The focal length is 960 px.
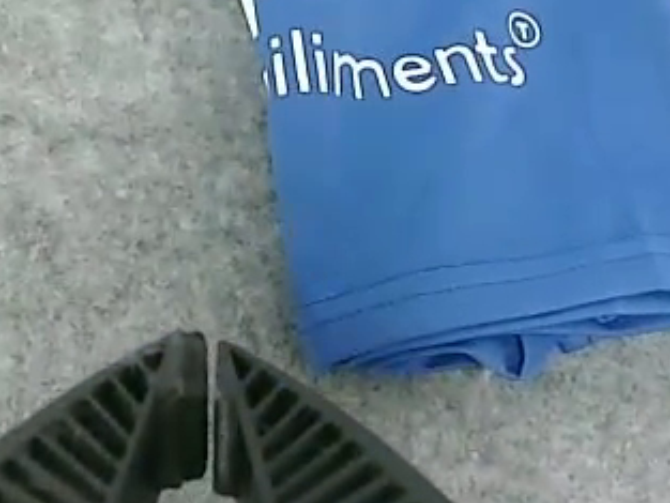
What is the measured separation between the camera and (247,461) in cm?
11.4

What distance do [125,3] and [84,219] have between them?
0.075 m

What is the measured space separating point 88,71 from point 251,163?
0.183 ft

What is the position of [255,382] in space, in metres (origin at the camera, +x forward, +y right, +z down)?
(0.126, -0.010, 0.017)

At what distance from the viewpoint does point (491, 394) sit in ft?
0.918

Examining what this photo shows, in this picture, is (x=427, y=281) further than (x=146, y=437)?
Yes

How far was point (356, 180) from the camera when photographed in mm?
266

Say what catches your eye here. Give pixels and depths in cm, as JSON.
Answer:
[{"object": "folded blue shirt", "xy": [491, 118], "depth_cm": 28.4}]

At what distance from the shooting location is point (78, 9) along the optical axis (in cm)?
28.8

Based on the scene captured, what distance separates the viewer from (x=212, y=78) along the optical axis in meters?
0.293

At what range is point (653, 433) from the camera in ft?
0.954

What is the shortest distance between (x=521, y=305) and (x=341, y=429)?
0.152 m

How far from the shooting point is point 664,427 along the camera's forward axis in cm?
29.3

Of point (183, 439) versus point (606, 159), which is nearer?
point (183, 439)

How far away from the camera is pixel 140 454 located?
0.114 meters

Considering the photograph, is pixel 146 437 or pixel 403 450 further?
pixel 403 450

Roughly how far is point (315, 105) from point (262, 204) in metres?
0.033

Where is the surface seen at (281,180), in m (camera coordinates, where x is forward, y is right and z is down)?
(0.262, -0.015, -0.019)
